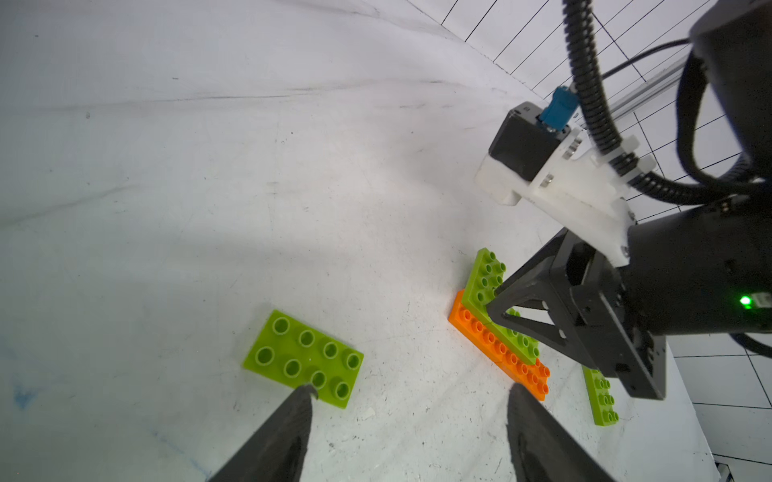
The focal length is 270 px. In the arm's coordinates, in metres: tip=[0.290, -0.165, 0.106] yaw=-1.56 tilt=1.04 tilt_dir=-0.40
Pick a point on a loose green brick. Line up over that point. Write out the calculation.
Loose green brick: pixel (304, 359)
Spot straight below the gripper: (318, 388)
Gap right in the image ≈ -0.009 m
Gap up in the image ≈ 0.014 m
Image right, in the arm's axes = (cos(yaw), sin(yaw)) = (cos(-1.56), sin(-1.56)) = (0.011, -1.000)
Image up, in the arm's axes = (-sin(yaw), cos(yaw)) = (1.000, 0.011)
Move = gap right × image right + gap up × image up = -0.009 × (0.011, -1.000) + 0.014 × (1.000, 0.011) = (0.014, 0.009) m
New position = tip + move = (0.290, -0.165) + (0.014, 0.009) = (0.304, -0.156) m
Distance to move = √(0.014² + 0.009²) = 0.017 m
Already lined up (within 0.02 m)? 0.017 < 0.02, so yes
